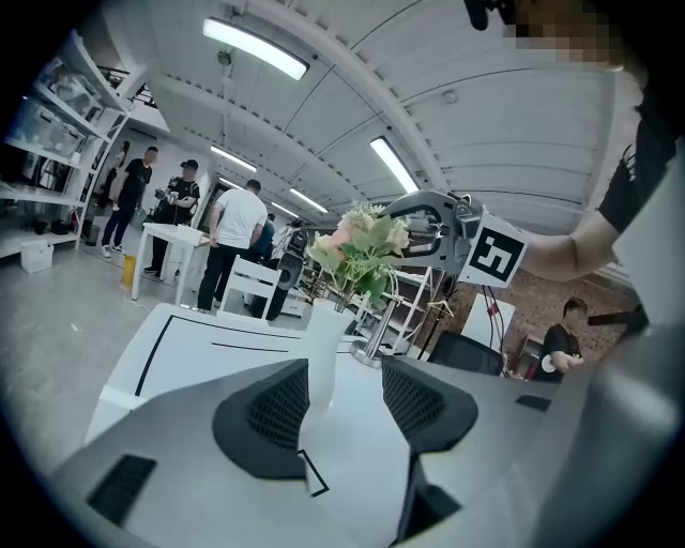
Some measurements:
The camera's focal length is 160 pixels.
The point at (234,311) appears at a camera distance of 1.9 m.
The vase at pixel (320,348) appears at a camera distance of 0.2 m.
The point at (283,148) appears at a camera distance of 2.7 m.
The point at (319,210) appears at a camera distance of 5.1 m.
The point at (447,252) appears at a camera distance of 0.2 m.
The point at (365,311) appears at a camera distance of 3.3 m.
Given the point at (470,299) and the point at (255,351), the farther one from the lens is the point at (470,299).
